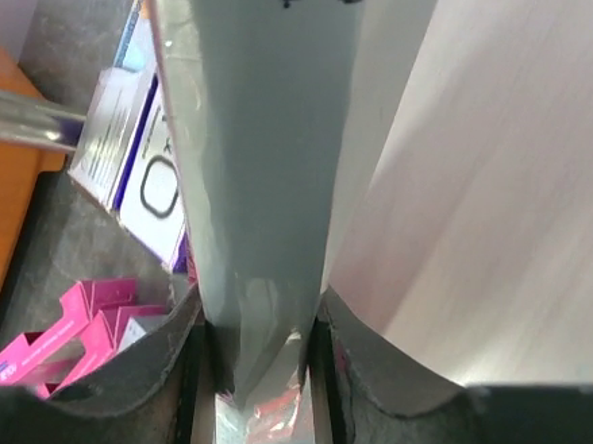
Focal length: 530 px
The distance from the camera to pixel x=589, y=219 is 16 centimeters.
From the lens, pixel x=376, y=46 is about 6 centimeters away.
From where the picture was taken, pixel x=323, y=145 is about 7 centimeters away.
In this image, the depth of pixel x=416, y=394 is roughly 7 centimeters.
